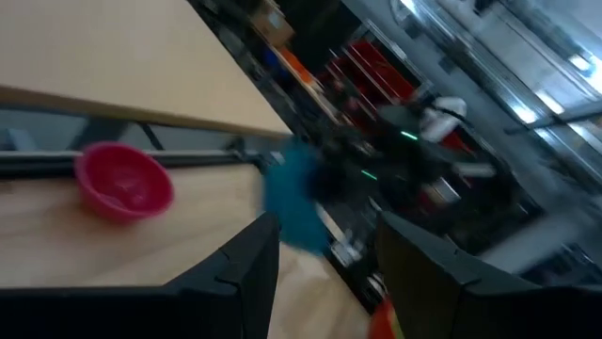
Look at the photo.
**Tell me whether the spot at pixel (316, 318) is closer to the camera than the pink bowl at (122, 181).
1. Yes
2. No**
2. No

